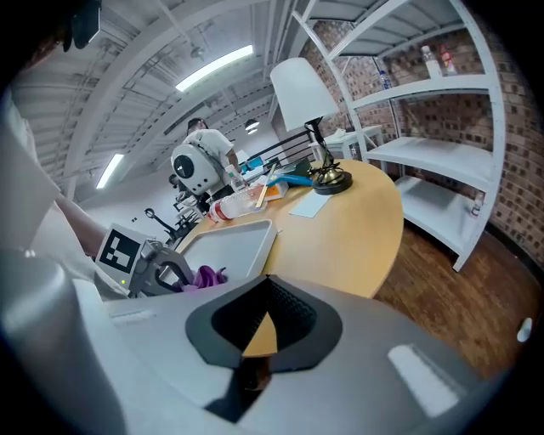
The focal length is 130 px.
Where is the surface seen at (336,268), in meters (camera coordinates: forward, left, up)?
(0.174, -0.101, -0.083)

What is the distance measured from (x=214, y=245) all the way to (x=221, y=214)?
16.1cm

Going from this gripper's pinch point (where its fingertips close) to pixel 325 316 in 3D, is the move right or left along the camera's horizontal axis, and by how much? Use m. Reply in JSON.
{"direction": "right", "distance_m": 0.035}

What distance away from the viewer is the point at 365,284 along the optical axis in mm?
132

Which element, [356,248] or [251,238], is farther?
[251,238]

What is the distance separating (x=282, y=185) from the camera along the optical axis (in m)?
0.499

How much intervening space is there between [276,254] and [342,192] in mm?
248

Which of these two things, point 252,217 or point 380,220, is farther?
point 252,217

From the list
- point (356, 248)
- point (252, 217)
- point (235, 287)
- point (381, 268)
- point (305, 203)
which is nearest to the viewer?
point (235, 287)

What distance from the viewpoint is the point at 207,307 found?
58 millimetres

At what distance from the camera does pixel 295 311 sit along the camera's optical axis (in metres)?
0.070

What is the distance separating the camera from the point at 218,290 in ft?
0.263

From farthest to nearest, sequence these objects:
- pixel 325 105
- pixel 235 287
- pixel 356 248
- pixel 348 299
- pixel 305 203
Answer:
pixel 305 203 → pixel 325 105 → pixel 356 248 → pixel 235 287 → pixel 348 299

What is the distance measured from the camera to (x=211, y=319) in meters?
0.050

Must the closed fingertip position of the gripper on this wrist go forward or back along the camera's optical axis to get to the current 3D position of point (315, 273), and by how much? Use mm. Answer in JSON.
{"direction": "forward", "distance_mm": 77}

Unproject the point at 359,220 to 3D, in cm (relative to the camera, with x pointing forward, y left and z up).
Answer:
(22.3, -17.9, -1.3)

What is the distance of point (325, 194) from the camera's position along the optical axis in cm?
35.5

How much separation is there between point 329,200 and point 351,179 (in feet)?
0.346

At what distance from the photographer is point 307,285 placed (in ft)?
0.287

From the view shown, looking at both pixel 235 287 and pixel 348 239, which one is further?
pixel 348 239

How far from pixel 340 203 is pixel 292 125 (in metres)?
0.234

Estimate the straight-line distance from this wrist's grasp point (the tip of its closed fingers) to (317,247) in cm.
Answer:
15.2

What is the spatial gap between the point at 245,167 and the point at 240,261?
2.075 m

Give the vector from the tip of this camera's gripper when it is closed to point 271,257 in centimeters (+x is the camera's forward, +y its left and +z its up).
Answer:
(15.4, -1.1, -3.8)

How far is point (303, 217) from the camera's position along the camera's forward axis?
1.060ft

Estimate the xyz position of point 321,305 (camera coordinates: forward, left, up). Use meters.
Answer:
(0.061, -0.030, -0.052)

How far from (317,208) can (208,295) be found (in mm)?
309
